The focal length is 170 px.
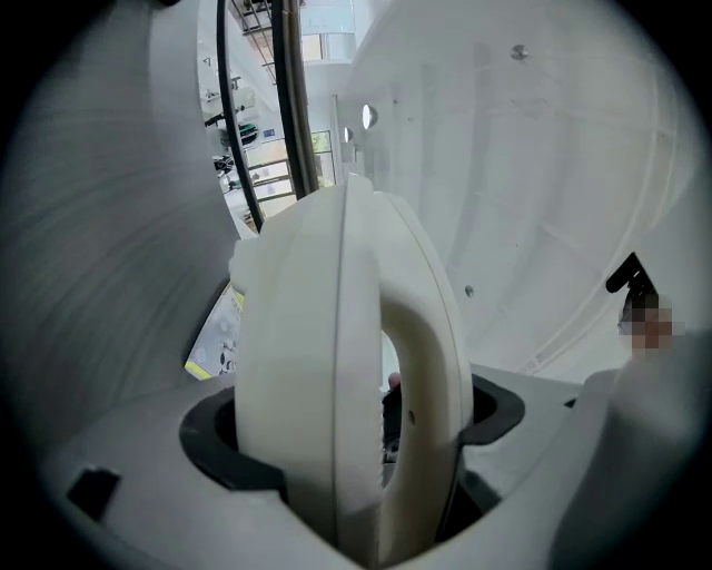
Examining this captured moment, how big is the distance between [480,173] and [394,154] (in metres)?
3.054

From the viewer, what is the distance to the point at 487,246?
2412 mm

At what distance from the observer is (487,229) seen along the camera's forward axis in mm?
2349

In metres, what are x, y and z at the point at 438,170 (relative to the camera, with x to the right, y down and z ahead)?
(1.821, -2.441, 3.067)

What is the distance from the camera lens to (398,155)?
4.130 m

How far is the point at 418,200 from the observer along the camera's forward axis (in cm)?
395.4

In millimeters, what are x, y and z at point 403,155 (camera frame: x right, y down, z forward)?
(1332, -3550, 3953)

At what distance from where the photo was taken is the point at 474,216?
8.404 feet

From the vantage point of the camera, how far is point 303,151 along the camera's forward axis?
0.422 metres

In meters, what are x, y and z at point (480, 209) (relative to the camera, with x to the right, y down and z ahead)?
(2.171, -1.268, 2.413)

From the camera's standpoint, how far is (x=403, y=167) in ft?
13.617

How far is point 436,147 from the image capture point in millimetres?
2878

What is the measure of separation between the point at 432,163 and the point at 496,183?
1.739 meters

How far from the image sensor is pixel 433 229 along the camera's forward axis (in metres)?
3.733

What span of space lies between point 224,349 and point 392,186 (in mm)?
5806

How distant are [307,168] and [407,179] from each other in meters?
4.705
